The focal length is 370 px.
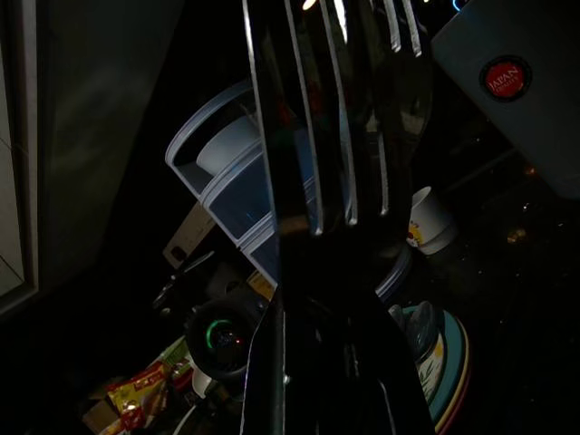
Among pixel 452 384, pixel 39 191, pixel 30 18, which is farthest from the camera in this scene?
pixel 39 191

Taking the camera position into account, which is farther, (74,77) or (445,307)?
(74,77)

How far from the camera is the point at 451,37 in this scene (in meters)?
0.382

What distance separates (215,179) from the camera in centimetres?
58.0

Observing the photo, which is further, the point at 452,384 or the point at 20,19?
the point at 20,19

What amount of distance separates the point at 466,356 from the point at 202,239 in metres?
0.749

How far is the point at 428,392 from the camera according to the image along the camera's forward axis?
1.056 feet

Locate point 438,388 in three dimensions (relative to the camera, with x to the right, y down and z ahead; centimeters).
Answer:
(13.4, 16.4, 31.9)

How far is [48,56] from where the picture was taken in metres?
0.504

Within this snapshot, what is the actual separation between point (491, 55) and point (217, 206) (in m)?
0.421

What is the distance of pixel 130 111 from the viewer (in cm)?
79.0

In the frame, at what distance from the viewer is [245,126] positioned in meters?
0.607

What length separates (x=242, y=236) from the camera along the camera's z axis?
57.8cm

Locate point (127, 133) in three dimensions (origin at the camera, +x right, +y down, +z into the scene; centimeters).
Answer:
(-36.8, -16.3, 84.5)

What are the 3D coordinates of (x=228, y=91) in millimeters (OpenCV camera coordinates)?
(-94, -181, 590)

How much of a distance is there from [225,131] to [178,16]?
10.41 inches

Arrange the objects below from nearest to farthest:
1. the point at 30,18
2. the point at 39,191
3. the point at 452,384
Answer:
the point at 452,384 < the point at 30,18 < the point at 39,191

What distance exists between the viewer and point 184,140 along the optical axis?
575mm

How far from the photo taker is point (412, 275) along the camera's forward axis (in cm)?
57.9

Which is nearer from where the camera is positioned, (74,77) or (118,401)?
(74,77)

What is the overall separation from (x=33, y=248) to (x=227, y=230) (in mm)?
688

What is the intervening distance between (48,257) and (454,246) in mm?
1078

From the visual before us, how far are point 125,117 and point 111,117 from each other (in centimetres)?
4.4
